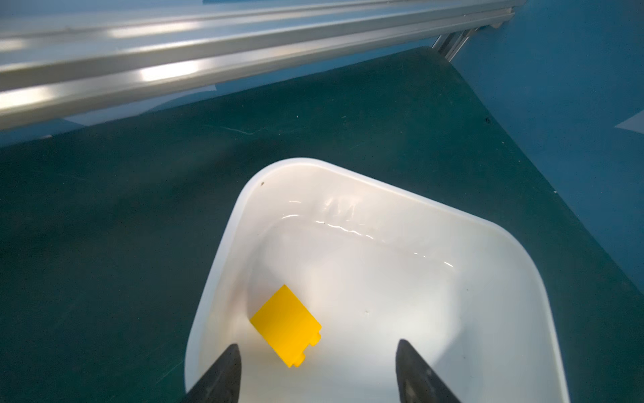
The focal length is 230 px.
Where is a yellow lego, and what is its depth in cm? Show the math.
Pixel: (285, 326)
Edge pixels: (266, 302), (306, 347)
Size in the image = √((306 - 266)² + (347 - 302)²) = 60 px
Real size ≈ 3.7 cm
Distance from the camera = focal length · real size / size in the image = 230 · 3.7 / 60 = 14.2 cm
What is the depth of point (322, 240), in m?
0.199
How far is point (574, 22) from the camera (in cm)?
29.1
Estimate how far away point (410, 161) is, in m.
0.272
